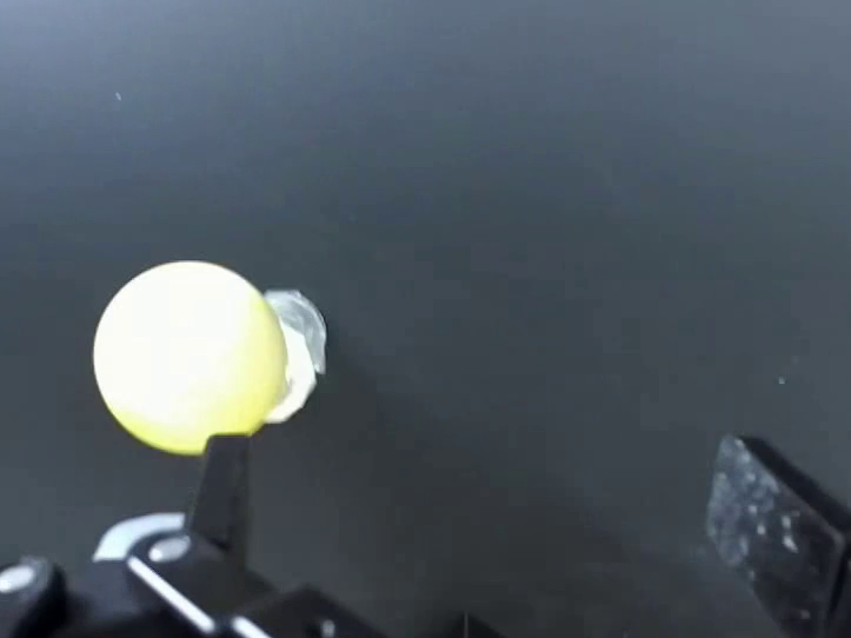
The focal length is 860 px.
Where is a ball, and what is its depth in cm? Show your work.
Position in the image: (190, 356)
Endpoints: (99, 389), (278, 321)
Size in the image = √((278 − 99)² + (389 − 321)²) = 191 px
Actual size ≈ 7.3 cm
Distance = focal length × actual size ÷ size in the image = 860 × 7.3 ÷ 191 = 32.9 cm
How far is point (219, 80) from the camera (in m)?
0.446
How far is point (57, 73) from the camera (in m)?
0.460
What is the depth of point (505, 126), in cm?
42.9
